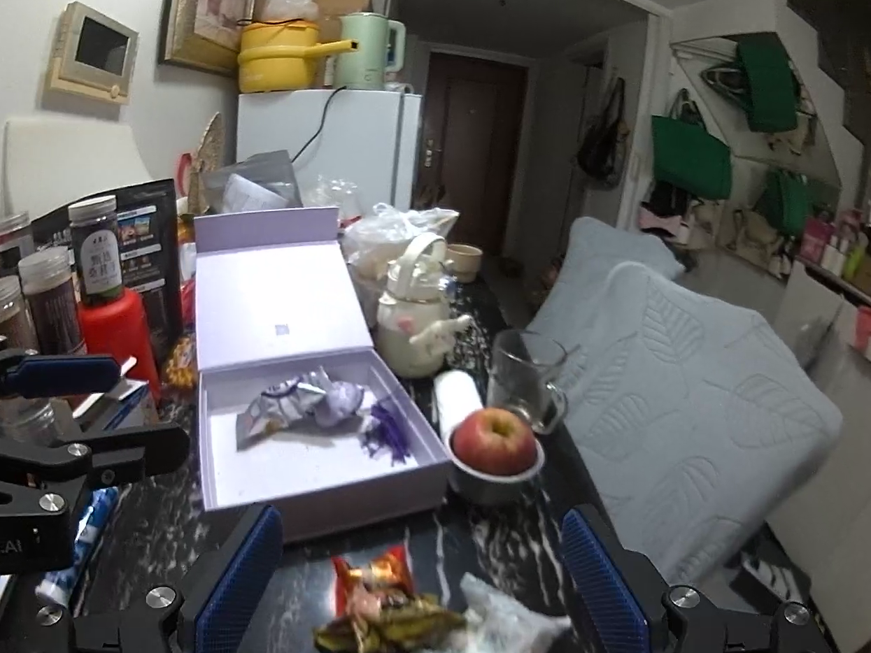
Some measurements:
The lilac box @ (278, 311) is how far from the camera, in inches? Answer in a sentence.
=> Relative to the camera, the lilac box @ (278, 311) sits at a depth of 21.1 in.
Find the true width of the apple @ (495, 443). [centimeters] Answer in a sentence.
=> Side to side, the width of the apple @ (495, 443) is about 7.8 cm.
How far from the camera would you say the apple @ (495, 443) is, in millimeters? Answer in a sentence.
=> Measured from the camera, the apple @ (495, 443) is 378 mm away.
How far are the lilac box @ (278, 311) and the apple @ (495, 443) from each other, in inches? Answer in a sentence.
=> A string stretched from the lilac box @ (278, 311) to the apple @ (495, 443) would measure 13.2 in.
